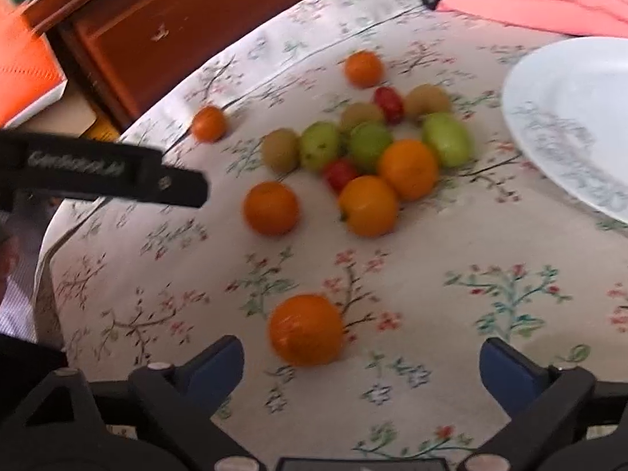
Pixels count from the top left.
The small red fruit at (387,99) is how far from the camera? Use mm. 269
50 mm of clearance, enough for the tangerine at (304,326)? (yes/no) Yes
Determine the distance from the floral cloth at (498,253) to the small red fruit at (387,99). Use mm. 131
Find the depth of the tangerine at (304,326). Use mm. 175
